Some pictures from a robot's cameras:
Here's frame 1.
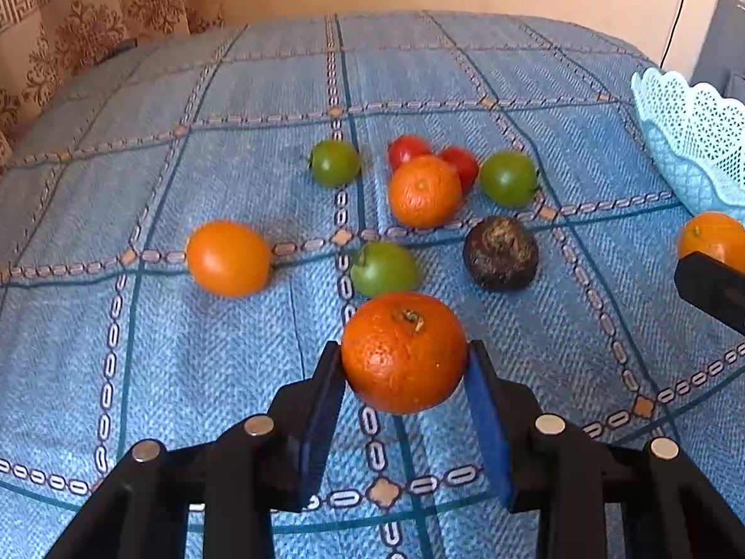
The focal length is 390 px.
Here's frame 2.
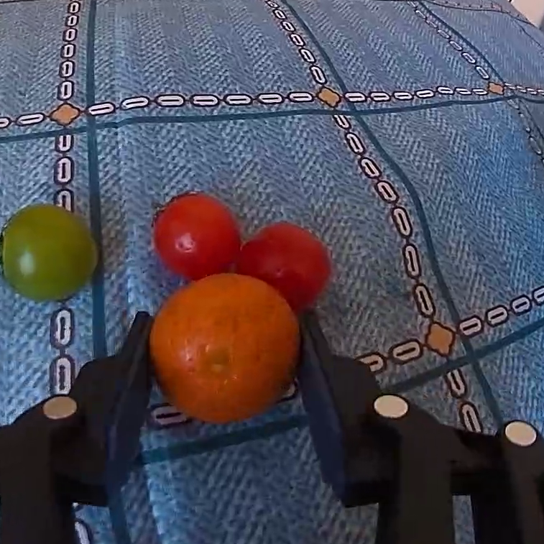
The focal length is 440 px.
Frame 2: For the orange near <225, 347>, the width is 3.7 cm.
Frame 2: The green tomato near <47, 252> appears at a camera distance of 11.6 cm.
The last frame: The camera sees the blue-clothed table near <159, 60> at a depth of 20.7 cm.
